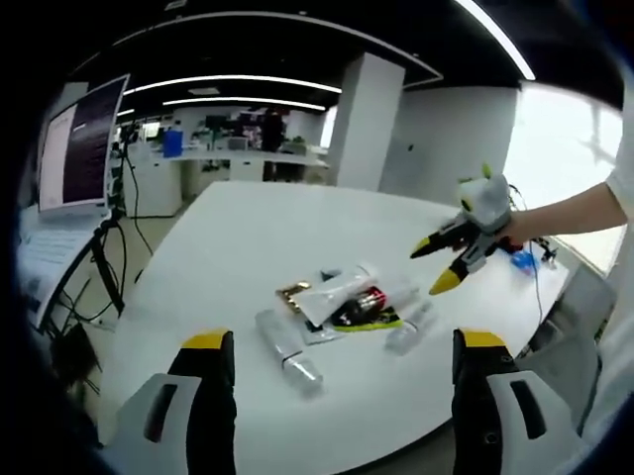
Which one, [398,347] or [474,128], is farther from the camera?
[474,128]

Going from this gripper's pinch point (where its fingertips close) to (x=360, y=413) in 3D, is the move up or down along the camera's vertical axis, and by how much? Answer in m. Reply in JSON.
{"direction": "down", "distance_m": 0.141}

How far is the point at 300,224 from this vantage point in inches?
24.49

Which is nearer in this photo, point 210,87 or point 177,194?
point 177,194

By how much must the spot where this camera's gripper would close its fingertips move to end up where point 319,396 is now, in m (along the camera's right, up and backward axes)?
(-0.018, -0.124, -0.069)

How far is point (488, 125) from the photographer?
180.4 cm

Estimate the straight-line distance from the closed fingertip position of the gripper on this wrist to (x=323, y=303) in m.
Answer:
0.185

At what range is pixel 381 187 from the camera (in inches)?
152.16

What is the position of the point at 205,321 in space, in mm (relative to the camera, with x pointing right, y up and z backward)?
(-192, -112, -246)

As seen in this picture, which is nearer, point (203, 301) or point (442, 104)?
point (203, 301)

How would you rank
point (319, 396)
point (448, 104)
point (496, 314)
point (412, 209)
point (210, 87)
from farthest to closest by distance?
point (210, 87), point (448, 104), point (412, 209), point (496, 314), point (319, 396)

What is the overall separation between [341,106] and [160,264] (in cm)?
316.0

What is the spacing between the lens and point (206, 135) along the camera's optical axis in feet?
13.403

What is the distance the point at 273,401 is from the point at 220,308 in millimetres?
167

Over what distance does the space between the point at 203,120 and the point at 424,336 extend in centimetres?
662.5

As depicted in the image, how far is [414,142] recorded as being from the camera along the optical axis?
3009 millimetres

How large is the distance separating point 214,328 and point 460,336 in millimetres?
291

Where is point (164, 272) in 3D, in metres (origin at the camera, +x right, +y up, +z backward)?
(-0.333, -0.055, -0.299)

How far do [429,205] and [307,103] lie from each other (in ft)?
17.434

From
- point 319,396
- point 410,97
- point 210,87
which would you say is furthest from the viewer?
point 210,87

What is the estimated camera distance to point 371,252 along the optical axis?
539 millimetres

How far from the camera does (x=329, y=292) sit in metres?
0.322

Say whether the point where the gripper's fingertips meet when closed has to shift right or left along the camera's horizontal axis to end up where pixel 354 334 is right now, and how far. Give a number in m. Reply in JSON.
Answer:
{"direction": "right", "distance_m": 0.027}

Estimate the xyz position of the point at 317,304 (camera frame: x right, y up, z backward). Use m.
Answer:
(-0.030, -0.089, -0.301)

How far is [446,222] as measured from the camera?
1.050m

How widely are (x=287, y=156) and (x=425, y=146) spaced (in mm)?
2099

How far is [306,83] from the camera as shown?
3.640 metres
